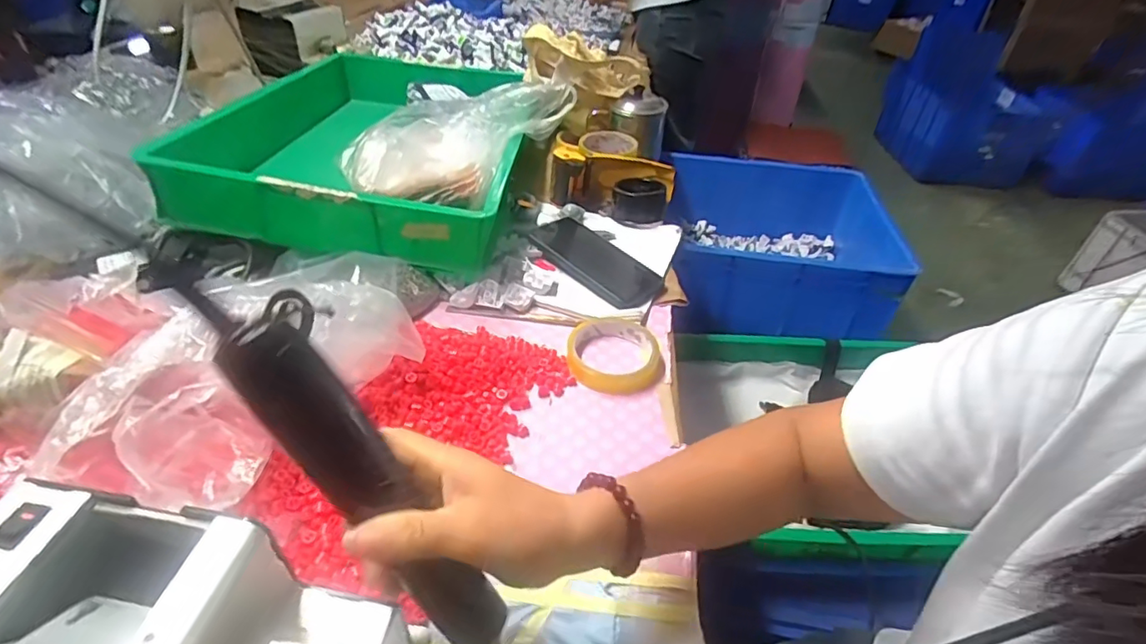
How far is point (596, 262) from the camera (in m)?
0.643
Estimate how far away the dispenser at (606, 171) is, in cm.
77.0
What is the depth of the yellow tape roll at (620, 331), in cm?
54.3
